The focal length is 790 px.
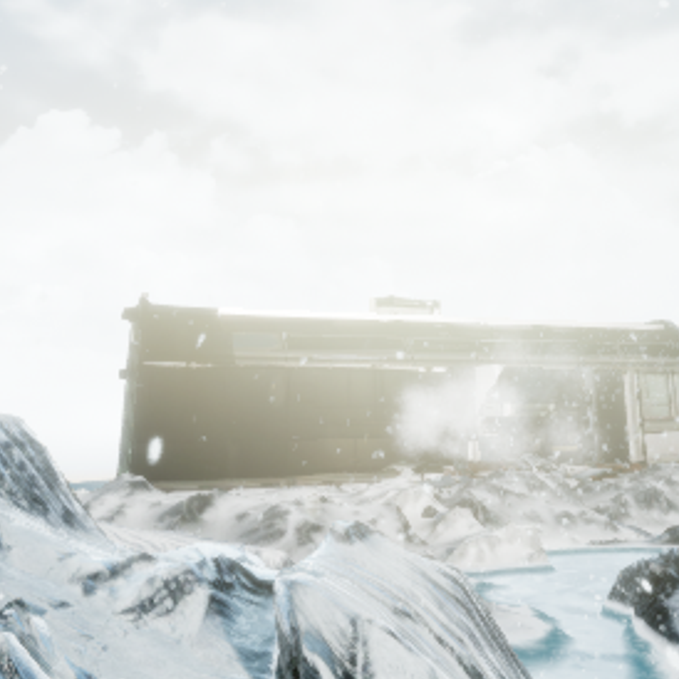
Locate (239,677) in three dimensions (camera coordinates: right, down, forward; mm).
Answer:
(-650, 2303, 6258)

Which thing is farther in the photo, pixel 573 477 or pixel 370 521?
pixel 573 477

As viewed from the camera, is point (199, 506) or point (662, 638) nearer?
point (662, 638)

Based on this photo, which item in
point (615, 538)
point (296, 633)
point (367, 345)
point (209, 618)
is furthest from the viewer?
point (367, 345)

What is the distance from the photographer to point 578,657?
32.1 ft

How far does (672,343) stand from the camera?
27099mm

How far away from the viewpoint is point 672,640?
9.12m

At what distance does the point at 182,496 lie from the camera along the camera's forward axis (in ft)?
58.3

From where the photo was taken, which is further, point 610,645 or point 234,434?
point 234,434

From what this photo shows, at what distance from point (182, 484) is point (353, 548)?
13144 millimetres

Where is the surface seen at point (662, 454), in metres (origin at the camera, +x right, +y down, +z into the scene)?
(9.80, 3.35, 24.00)

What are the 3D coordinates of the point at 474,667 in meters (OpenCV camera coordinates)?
(1.07, 2.40, 6.49)

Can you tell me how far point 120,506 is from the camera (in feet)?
52.2

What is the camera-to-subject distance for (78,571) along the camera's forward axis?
24.0 ft

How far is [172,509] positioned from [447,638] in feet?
32.5

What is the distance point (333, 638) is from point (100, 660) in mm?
1775

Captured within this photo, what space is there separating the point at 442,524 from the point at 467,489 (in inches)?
90.6

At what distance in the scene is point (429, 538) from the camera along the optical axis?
607 inches

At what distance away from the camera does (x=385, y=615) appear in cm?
629

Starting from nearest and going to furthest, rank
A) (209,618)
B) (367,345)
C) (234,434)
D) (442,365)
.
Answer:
1. (209,618)
2. (234,434)
3. (442,365)
4. (367,345)

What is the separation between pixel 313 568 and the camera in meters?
6.56

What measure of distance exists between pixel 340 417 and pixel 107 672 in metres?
15.3

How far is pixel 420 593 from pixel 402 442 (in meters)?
15.0
